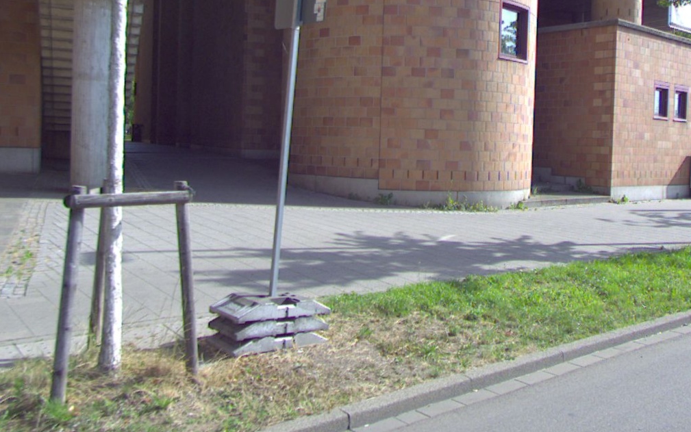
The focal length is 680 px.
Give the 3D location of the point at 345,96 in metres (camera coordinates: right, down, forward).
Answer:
(0.00, -2.37, 13.84)

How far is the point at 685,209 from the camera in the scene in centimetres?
1550

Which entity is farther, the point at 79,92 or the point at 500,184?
the point at 500,184

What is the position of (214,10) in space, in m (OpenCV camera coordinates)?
(-4.47, -6.79, 23.05)

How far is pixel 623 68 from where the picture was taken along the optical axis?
16902mm

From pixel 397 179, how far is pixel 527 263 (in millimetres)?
5802

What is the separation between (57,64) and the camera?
13.9 meters

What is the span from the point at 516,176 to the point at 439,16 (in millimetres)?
3757

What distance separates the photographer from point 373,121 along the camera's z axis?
537 inches

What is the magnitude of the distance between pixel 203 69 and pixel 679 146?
53.9 ft

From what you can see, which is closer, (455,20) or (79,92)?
(79,92)

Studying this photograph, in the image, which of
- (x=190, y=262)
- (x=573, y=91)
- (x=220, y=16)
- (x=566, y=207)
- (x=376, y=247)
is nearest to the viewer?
(x=190, y=262)

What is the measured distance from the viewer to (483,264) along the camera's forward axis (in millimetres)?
7871

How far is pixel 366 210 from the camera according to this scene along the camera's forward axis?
12.2m

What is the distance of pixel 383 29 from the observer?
44.0 ft

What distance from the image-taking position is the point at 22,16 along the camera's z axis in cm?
1343

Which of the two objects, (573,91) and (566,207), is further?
(573,91)

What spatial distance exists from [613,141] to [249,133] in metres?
9.95

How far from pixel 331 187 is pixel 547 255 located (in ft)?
20.9

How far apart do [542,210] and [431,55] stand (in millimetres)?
3842

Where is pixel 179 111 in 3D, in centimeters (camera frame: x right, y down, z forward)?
(-753, -460, 3106)

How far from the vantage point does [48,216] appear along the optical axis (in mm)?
9458

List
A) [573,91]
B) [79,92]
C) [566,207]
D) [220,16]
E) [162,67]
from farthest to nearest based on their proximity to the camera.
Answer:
[162,67], [220,16], [573,91], [566,207], [79,92]
